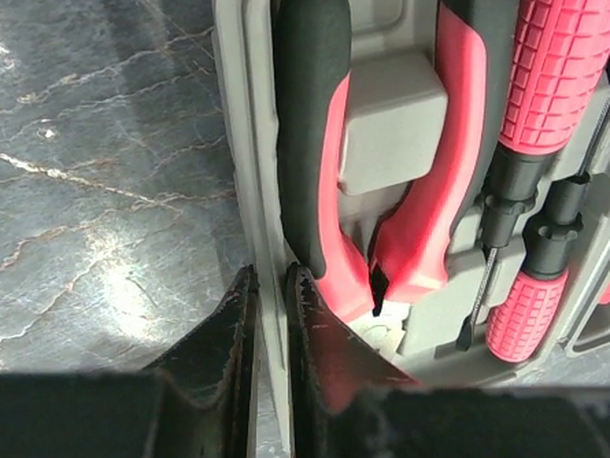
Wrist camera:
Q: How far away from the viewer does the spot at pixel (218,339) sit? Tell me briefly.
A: Looks like 9 centimeters.
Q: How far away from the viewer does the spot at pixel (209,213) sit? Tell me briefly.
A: Looks like 15 centimeters.
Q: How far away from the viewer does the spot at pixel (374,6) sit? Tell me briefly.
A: Looks like 12 centimeters.
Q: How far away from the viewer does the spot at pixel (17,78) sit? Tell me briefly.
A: Looks like 11 centimeters.
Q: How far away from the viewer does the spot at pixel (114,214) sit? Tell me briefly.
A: Looks like 14 centimeters.
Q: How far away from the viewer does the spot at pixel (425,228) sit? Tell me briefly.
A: Looks like 15 centimeters.
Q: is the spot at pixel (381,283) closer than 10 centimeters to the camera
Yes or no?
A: no
